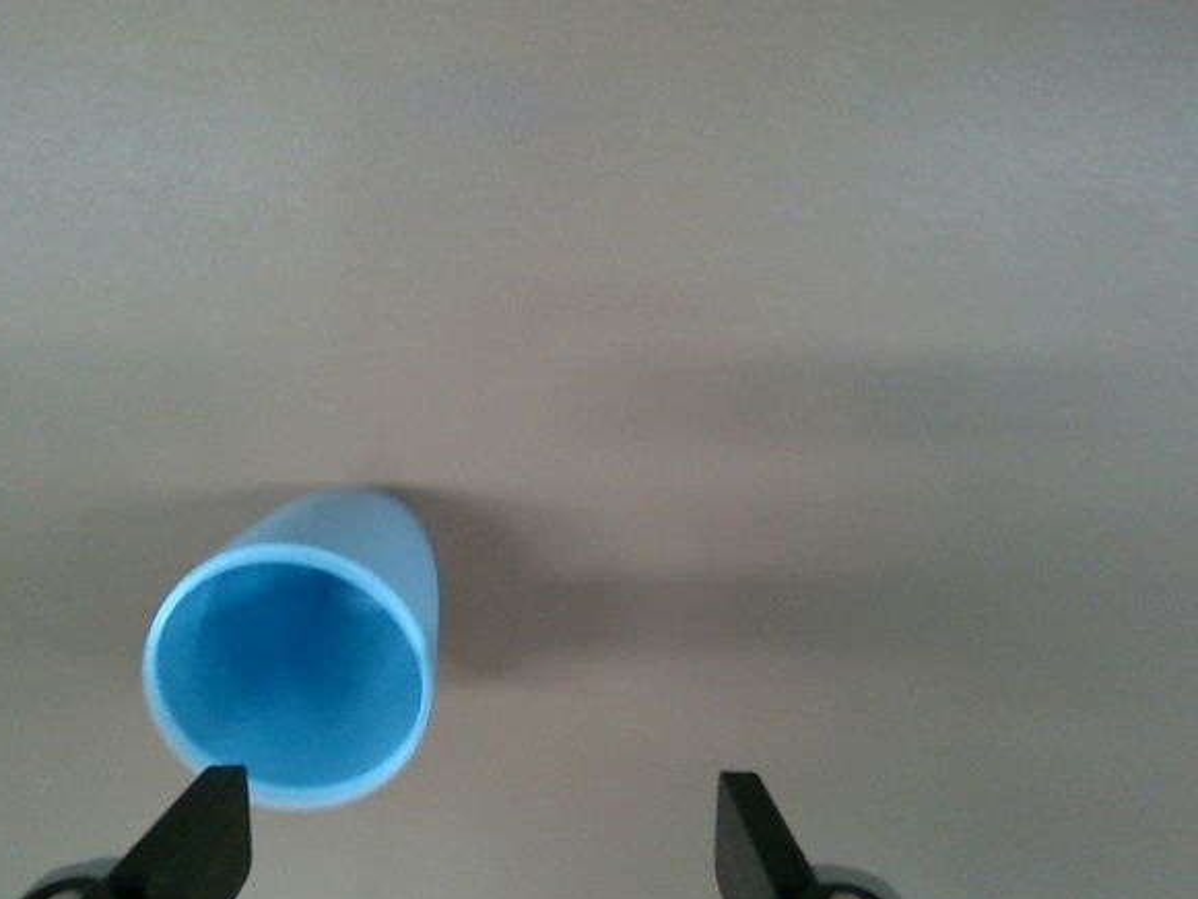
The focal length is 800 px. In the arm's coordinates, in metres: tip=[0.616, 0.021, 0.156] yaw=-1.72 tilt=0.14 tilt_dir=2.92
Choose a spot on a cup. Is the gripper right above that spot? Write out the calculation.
Cup: at (293, 648)
Going straight down, the gripper lands at: (515, 552)
Offset right in the image ≈ -0.080 m
Offset up in the image ≈ -0.026 m
Image right, in the arm's axes = (cos(yaw), sin(yaw)) = (cos(-1.72), sin(-1.72)) = (-0.149, -0.989)
Image up, in the arm's axes = (-sin(yaw), cos(yaw)) = (0.989, -0.149)
Move = offset right × image right + offset up × image up = -0.080 × (-0.149, -0.989) + (-0.026) × (0.989, -0.149) = (-0.014, 0.083) m
Goal = tip + move = (0.616, 0.021) + (-0.014, 0.083) = (0.602, 0.104) m
Length of the move = √((-0.014)² + 0.083²) = 0.084 m
Lined up (within 0.02 m)? 0.084 ≥ 0.02, so no
